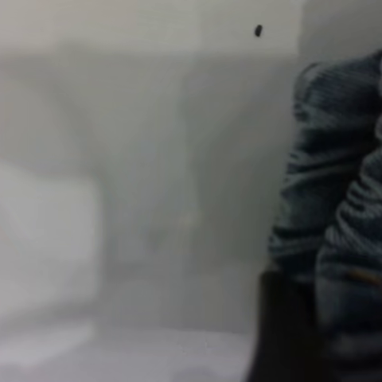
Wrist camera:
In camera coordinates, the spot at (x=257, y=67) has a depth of 5.2 inches.
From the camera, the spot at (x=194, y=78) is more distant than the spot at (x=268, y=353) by 1.6 inches.
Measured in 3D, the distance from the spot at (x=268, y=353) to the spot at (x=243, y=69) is 3.0 inches.
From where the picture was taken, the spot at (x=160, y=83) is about 5.1 inches away.
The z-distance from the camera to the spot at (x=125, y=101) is 5.0 inches.
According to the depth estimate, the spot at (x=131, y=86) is 5.1 inches from the camera.
